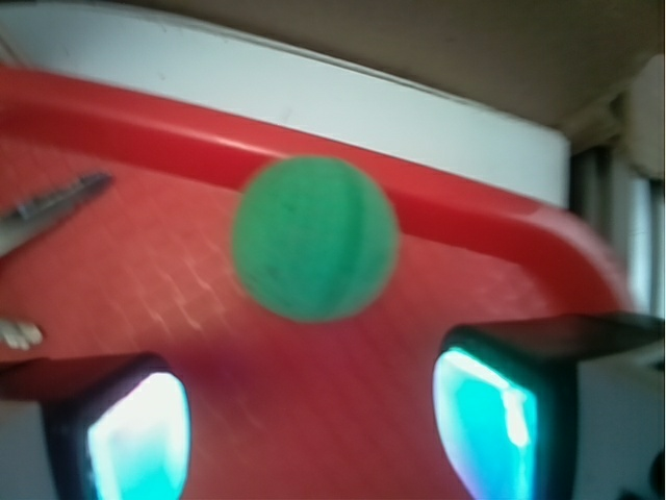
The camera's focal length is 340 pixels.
What depth does the camera see the spot at column 233, row 149 at? Answer: 95 mm
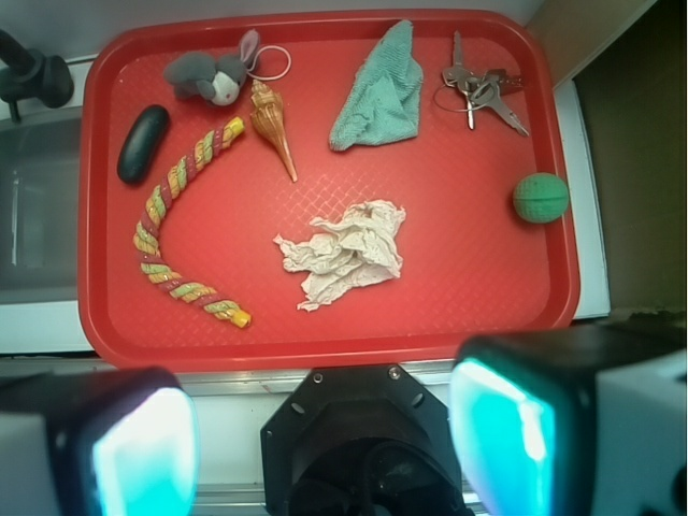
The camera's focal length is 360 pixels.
What depth does the camera see the spot at column 244, row 74 at? Answer: 294 mm
